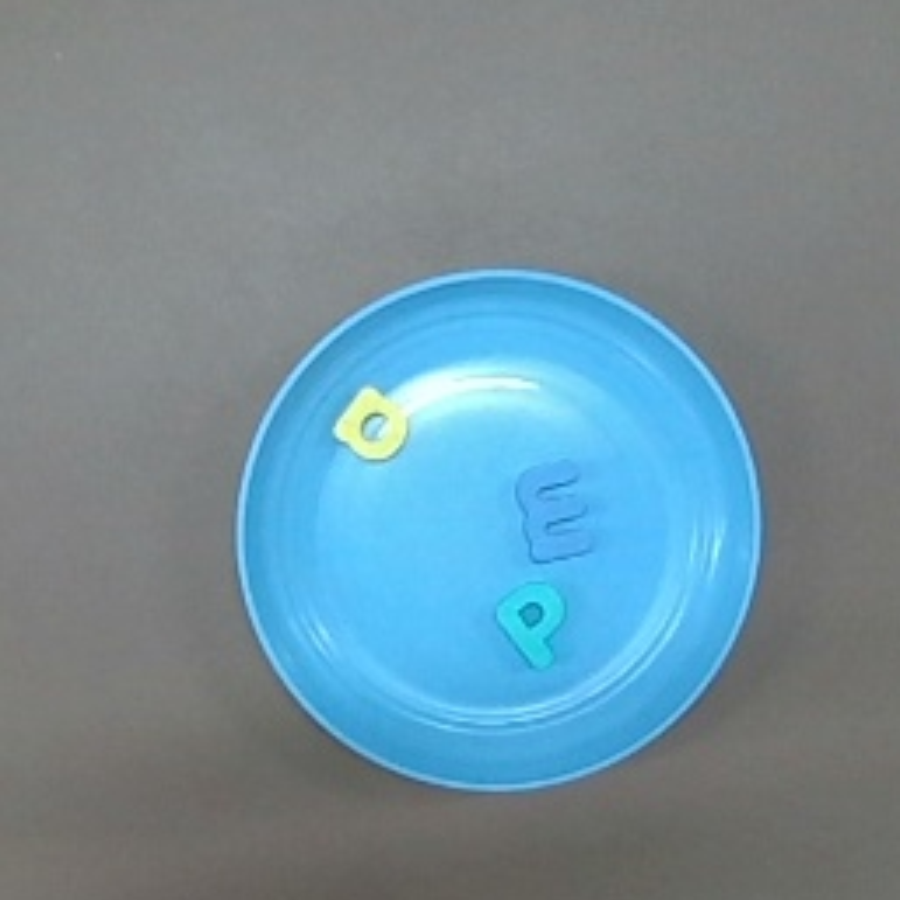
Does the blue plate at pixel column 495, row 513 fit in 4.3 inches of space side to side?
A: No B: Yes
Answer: A
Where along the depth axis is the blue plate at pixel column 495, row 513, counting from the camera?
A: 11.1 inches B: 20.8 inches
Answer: B
